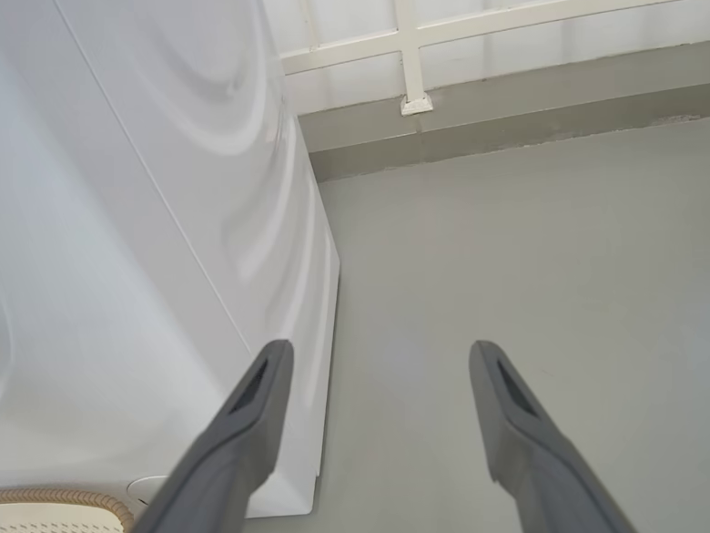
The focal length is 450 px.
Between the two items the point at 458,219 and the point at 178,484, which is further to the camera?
the point at 458,219

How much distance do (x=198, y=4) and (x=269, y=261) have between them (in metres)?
0.218

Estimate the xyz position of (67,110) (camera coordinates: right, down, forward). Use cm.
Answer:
(-13.1, -7.1, 21.3)

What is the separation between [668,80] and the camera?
0.993 meters

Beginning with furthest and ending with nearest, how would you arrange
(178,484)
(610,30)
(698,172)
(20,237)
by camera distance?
(610,30)
(698,172)
(20,237)
(178,484)

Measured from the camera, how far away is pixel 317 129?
1.218 meters

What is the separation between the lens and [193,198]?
1.025 feet

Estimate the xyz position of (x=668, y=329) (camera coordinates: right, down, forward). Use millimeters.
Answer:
(412, 82, 564)

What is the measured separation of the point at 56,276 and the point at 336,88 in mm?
1113

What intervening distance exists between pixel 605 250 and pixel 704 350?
0.744 feet

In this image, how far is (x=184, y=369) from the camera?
294mm

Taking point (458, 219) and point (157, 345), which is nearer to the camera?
point (157, 345)

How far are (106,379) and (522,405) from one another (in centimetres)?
30.3

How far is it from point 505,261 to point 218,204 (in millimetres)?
533

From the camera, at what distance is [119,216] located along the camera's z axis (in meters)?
0.235

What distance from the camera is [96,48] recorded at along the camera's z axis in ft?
0.785

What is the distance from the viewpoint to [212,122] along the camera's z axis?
0.366 metres

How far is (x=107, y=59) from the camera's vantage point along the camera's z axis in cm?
24.6

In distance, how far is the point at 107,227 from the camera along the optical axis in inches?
9.04

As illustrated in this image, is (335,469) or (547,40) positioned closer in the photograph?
(335,469)

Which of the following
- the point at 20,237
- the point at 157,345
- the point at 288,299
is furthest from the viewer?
the point at 288,299

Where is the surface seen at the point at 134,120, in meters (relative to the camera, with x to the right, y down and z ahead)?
(-0.123, -0.080, 0.260)

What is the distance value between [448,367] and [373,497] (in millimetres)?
201
